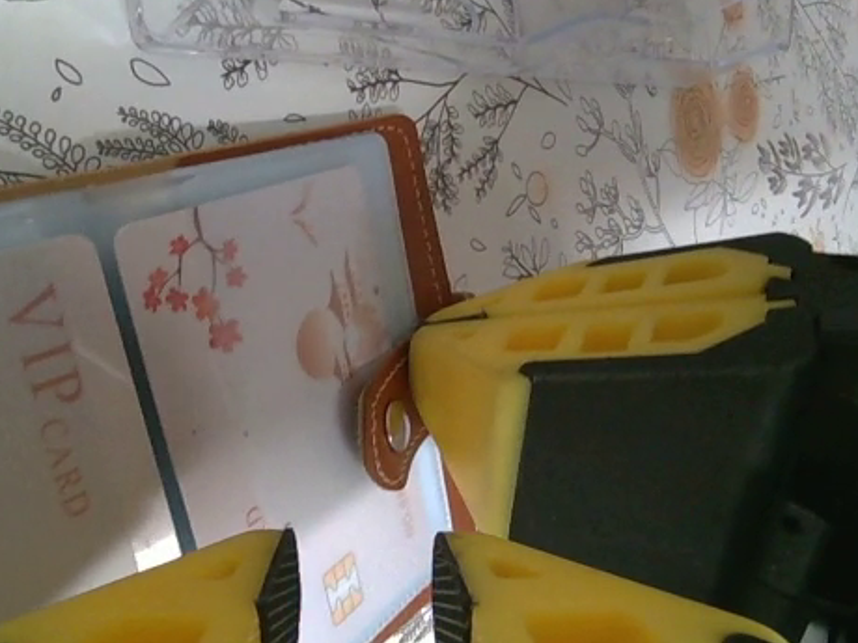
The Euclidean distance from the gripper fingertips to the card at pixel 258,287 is 2 inches.
